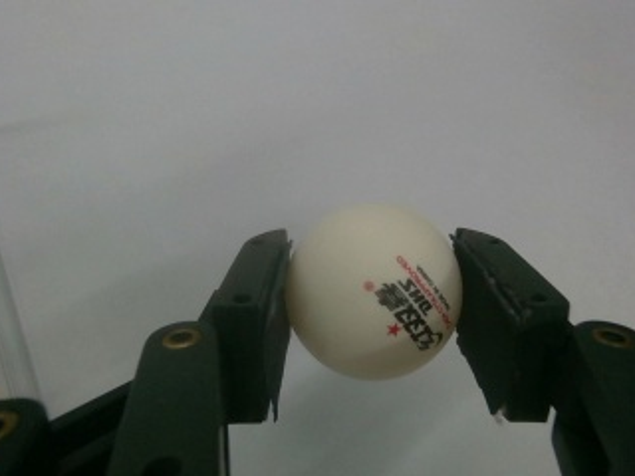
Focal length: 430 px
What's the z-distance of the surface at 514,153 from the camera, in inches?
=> 9.3 inches, roughly.
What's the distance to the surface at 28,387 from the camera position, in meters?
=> 0.147 meters.
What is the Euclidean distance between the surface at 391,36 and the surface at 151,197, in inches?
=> ~7.4 inches
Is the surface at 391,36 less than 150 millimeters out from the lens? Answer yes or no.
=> no
